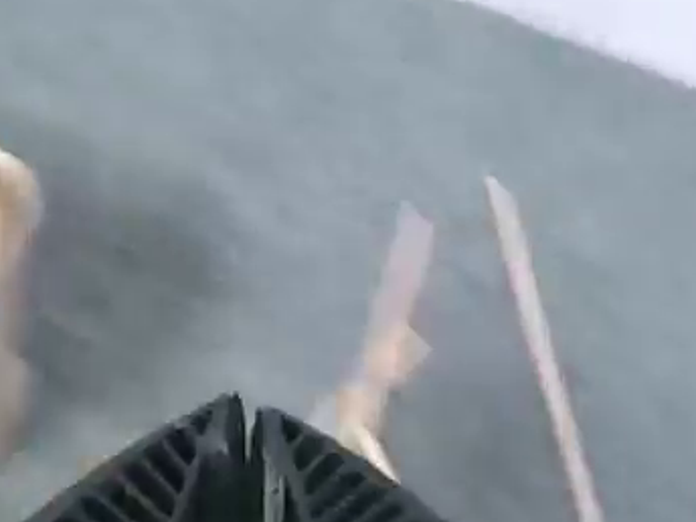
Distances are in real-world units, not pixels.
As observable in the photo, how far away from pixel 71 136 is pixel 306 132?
11.7 cm

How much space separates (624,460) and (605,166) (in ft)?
0.552

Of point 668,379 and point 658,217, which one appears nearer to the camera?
point 668,379

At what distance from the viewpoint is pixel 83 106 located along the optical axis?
1.467 ft

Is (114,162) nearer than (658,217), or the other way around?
(114,162)

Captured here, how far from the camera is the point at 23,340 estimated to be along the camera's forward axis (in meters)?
0.388

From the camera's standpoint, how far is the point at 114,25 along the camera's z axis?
18.61 inches

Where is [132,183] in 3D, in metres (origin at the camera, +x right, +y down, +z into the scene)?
(-0.103, -0.037, 0.434)

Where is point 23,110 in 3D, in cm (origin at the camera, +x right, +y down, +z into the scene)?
(-15.7, -7.3, 43.8)

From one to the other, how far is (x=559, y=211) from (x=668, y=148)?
9.3cm

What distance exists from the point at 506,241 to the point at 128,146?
198mm

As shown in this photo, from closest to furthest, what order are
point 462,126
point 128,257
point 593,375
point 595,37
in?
point 128,257 → point 593,375 → point 462,126 → point 595,37

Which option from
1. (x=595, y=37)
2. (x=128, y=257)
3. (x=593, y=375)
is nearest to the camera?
(x=128, y=257)

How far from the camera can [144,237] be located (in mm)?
423

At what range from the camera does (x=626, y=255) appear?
0.495 meters

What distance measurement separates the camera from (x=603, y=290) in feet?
1.577

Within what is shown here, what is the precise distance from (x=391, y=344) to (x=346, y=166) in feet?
0.321

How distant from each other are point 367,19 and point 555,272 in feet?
0.583

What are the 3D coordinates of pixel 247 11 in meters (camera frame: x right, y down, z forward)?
(-0.055, -0.137, 0.498)

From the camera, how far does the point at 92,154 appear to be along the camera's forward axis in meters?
0.435

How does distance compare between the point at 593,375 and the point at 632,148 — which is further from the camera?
the point at 632,148

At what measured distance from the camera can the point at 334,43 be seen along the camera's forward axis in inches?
19.84

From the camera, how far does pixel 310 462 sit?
4.73 inches
